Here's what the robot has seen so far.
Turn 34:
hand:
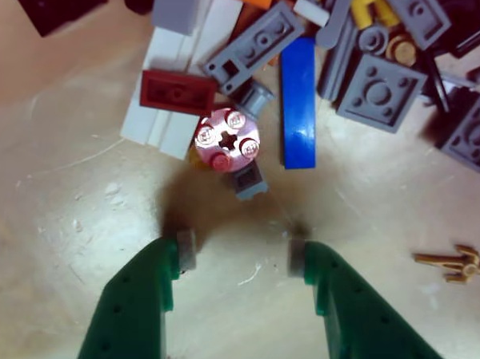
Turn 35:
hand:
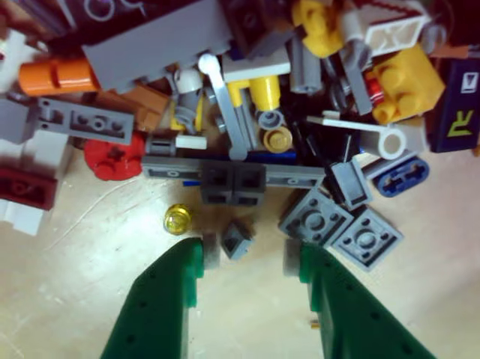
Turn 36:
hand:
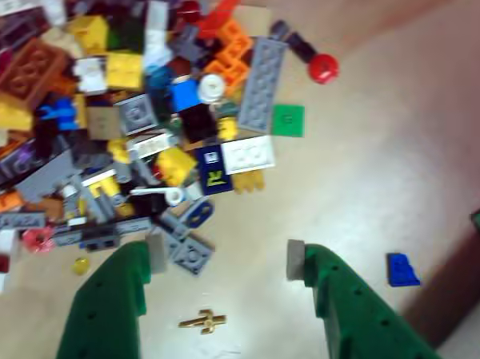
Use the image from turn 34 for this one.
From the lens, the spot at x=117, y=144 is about 0.115 metres away.
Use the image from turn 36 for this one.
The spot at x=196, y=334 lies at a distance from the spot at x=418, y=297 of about 0.154 metres.
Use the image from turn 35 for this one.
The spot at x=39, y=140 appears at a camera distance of 0.053 metres.
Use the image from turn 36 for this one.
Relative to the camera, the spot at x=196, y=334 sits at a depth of 0.189 metres.
